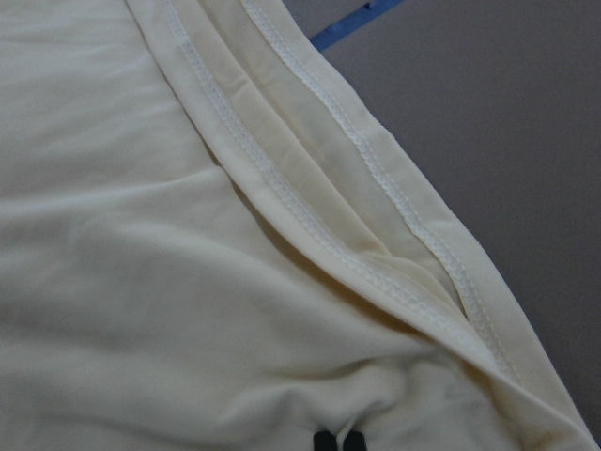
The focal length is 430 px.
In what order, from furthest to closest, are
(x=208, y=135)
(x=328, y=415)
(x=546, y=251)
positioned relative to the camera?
(x=208, y=135) > (x=546, y=251) > (x=328, y=415)

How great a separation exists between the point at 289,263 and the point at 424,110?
0.093 m

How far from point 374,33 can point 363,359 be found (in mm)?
151

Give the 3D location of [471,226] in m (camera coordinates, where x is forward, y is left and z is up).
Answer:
(0.175, -0.068, -0.001)

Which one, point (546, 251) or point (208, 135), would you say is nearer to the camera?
point (546, 251)

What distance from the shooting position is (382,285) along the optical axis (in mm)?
161

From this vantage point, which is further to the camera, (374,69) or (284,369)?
(374,69)

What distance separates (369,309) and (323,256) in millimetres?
26

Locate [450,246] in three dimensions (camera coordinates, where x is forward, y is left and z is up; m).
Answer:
(0.168, -0.058, -0.009)

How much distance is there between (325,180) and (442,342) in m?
0.077

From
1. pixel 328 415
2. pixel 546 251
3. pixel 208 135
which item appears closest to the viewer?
pixel 328 415

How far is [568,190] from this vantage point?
18.1 cm

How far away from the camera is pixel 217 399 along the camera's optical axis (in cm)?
15.2

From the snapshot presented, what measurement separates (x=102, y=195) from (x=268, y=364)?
0.098 meters

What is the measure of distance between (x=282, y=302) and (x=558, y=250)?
0.110m

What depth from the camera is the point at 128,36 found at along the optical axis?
8.68 inches

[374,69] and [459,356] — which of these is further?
[374,69]

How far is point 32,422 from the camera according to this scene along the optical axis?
15.8 centimetres

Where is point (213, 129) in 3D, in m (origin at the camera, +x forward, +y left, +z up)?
(0.192, 0.039, 0.042)

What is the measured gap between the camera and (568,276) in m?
0.166

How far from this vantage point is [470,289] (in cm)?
16.2

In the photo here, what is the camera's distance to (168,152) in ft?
0.624

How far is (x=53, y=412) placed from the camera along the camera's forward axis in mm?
156
